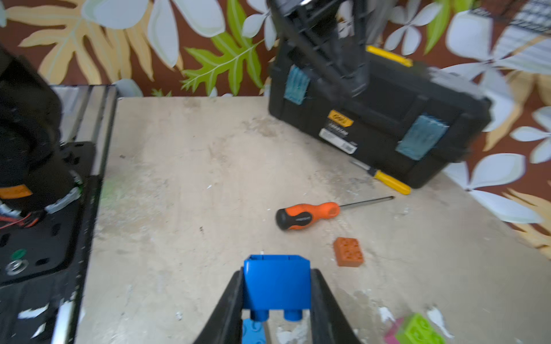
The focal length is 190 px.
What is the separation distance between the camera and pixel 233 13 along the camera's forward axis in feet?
1.490

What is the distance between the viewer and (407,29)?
55.7cm

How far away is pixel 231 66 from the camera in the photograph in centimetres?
53.1

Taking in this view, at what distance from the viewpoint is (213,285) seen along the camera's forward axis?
226 mm

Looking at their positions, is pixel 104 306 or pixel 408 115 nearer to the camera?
pixel 104 306

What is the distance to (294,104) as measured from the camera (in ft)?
1.464

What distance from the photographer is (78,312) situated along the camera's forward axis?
0.189m

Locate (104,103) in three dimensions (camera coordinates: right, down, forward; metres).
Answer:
(-0.356, -0.131, 0.403)

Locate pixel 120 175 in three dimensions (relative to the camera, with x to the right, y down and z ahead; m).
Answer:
(-0.238, 0.006, 0.299)

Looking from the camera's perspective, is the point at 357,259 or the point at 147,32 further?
the point at 147,32

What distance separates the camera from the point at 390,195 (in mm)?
391

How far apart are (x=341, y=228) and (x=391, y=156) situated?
7.70 inches

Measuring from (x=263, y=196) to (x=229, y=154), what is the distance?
0.361ft

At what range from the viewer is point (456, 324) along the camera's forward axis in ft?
0.819

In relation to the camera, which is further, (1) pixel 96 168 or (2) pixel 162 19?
(2) pixel 162 19

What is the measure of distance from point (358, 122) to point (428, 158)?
0.140 meters

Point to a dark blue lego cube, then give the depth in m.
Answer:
(275, 286), 0.089 m

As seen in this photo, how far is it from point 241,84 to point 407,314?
1.946ft
